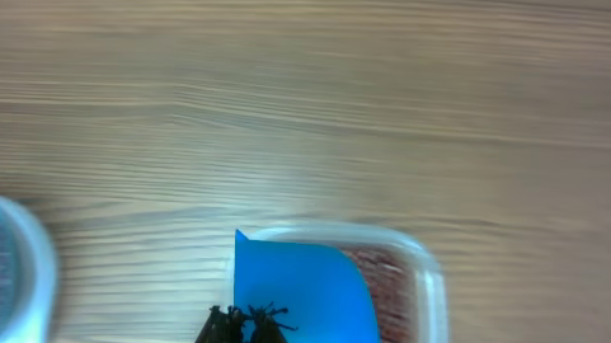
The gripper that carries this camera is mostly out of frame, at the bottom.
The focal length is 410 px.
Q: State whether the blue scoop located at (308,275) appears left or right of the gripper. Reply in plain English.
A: To line up with the blue scoop located at (308,275), the gripper must shift right.
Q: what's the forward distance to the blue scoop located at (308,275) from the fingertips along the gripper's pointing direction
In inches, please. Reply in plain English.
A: The forward distance from the fingertips along the gripper's pointing direction to the blue scoop located at (308,275) is 1.9 inches.
